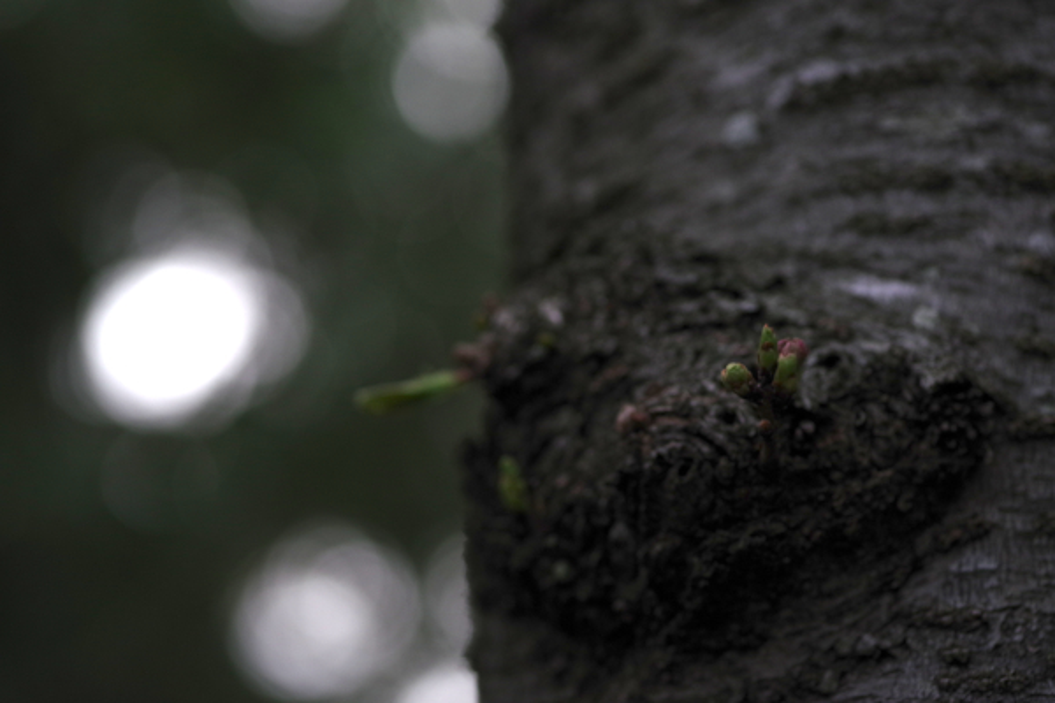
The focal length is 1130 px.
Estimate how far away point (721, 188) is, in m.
0.284
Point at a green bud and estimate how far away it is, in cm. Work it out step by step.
Pixel: (408, 391)
Edge pixels: (356, 403), (470, 376)
Span in the image = √((470 − 356)² + (403 − 376)²) = 117 px
Real span ≈ 3.0 cm
Distance from the camera = focal length × real span / span in the image = 1130 × 3.0 / 117 = 29.0 cm
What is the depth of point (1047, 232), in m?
0.250
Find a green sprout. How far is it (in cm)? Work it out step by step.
Pixel: (769, 384)
Edge pixels: (762, 464), (771, 327)
Span in the image = √((771 − 762)² + (464 − 327)²) = 137 px
Real span ≈ 2.6 cm
Distance from the camera = focal length × real span / span in the image = 1130 × 2.6 / 137 = 21.4 cm
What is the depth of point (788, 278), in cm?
25.8
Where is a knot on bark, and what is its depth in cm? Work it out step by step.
Pixel: (728, 503)
Edge pixels: (475, 582), (997, 413)
Span in the image = √((997 − 475)² + (582 − 413)²) = 549 px
Real span ≈ 11.2 cm
Distance from the camera = focal length × real span / span in the image = 1130 × 11.2 / 549 = 23.1 cm
